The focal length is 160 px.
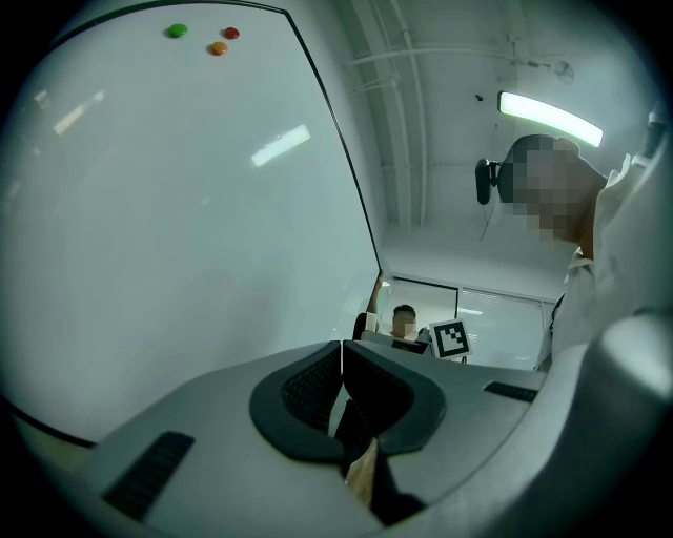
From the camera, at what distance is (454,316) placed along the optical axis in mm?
1683

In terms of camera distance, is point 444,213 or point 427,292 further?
point 444,213

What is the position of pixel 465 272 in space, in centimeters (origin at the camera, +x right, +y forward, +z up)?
(183.5, 194.4, -9.9)

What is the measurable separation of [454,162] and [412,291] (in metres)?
1.87

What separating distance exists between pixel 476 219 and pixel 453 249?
2.340 feet

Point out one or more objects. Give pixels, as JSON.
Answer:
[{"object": "board", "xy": [159, 210]}]

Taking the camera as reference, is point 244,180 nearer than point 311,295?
Yes

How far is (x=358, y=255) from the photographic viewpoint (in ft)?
2.17

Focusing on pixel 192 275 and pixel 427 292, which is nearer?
pixel 192 275

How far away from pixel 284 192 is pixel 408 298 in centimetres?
212.1

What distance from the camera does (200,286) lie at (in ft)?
0.60

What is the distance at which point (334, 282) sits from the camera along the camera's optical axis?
20.40 inches

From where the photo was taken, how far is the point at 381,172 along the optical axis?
208.5 centimetres

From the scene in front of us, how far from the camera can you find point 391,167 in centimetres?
200.1

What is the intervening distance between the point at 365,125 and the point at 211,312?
6.730 feet

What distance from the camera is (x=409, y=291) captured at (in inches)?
81.56

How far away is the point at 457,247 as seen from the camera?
84.91 inches

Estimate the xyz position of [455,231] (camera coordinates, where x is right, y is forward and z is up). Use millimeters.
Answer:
(1972, 2290, 577)
